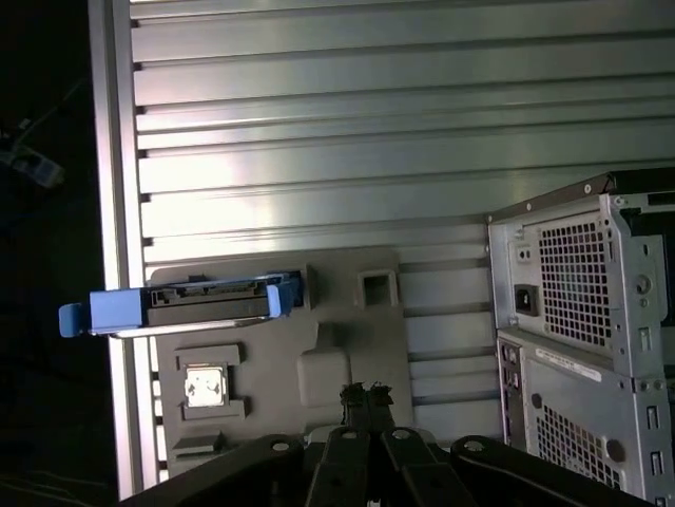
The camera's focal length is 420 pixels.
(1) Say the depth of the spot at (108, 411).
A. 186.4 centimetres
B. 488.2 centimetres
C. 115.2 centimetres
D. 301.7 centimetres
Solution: C
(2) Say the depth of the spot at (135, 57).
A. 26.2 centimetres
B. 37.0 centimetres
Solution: B
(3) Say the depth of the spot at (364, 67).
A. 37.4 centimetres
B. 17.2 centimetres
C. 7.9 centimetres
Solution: A
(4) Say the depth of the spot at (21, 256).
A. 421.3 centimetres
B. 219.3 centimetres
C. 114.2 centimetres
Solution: C
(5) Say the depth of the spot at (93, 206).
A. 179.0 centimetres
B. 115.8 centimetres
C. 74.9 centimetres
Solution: B
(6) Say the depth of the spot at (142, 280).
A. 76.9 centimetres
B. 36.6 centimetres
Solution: B
